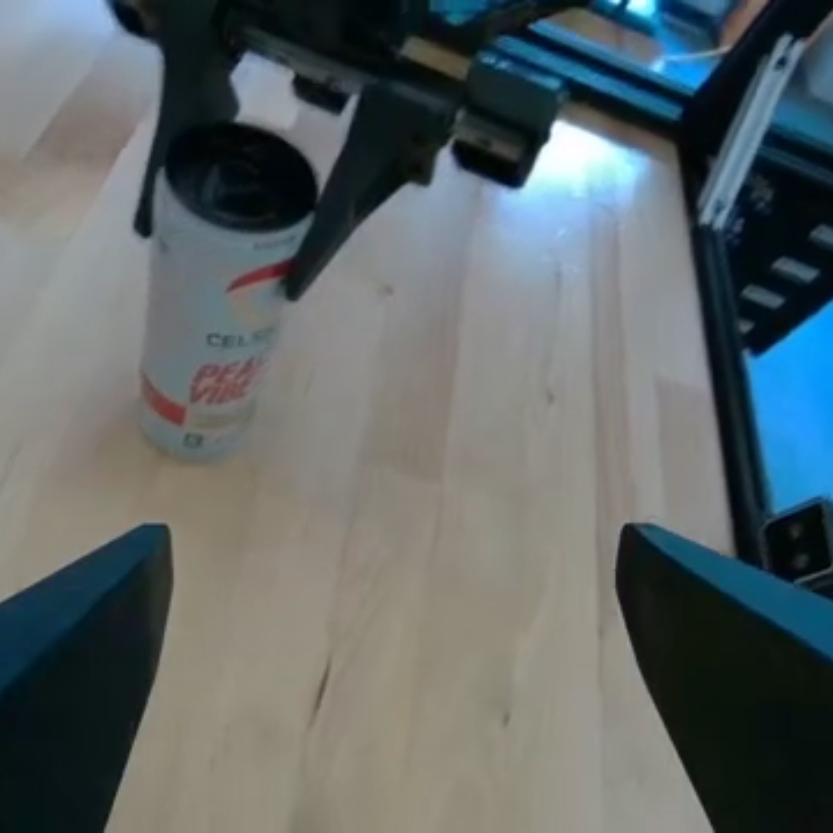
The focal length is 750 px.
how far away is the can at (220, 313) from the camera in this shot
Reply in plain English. The depth of the can at (220, 313) is 279 millimetres.
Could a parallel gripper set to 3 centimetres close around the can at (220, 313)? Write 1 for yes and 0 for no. 0
